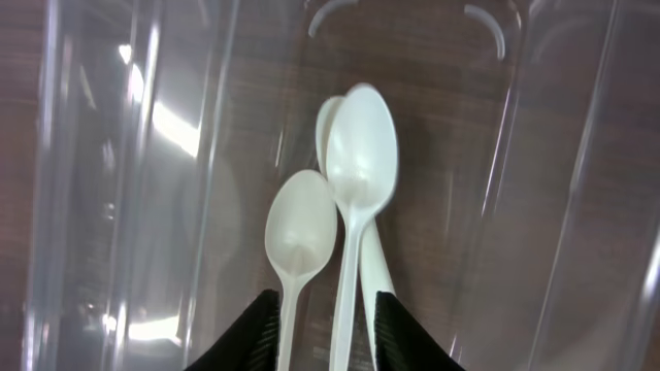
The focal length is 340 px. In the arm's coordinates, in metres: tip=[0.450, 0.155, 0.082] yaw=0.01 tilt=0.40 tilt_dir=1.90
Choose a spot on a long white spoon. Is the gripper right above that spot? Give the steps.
Long white spoon: pixel (360, 164)
Going straight down, the gripper lands at: (347, 246)
Gap right in the picture: about 0.005 m
Gap up in the picture: about 0.041 m
Picture right, in the arm's axes = (cos(yaw), sin(yaw)) = (cos(0.01), sin(0.01)) = (1.000, 0.010)
Picture up, in the arm's axes = (-sin(yaw), cos(yaw)) = (-0.010, 1.000)
Move = gap right * picture right + gap up * picture up = 0.005 * (1.000, 0.010) + 0.041 * (-0.010, 1.000) = (0.005, 0.041) m
Goal = tip + move = (0.450, 0.155) + (0.005, 0.041) = (0.455, 0.196) m
Distance to move = sqrt(0.005^2 + 0.041^2) = 0.041 m
Lined up (within 0.02 m)? 0.041 >= 0.02, so no
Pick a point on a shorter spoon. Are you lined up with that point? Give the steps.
Shorter spoon: pixel (300, 227)
Going straight down, the gripper lands at: (347, 246)
Gap right in the picture: about -0.026 m
Gap up in the picture: about 0.008 m
Picture right, in the arm's axes = (cos(yaw), sin(yaw)) = (cos(0.01), sin(0.01)) = (1.000, 0.010)
Picture up, in the arm's axes = (-sin(yaw), cos(yaw)) = (-0.010, 1.000)
Move = gap right * picture right + gap up * picture up = -0.026 * (1.000, 0.010) + 0.008 * (-0.010, 1.000) = (-0.026, 0.008) m
Goal = tip + move = (0.450, 0.155) + (-0.026, 0.008) = (0.424, 0.163) m
Distance to move = sqrt((-0.026)^2 + 0.008^2) = 0.027 m
Lined up (within 0.02 m)? 0.027 >= 0.02, so no
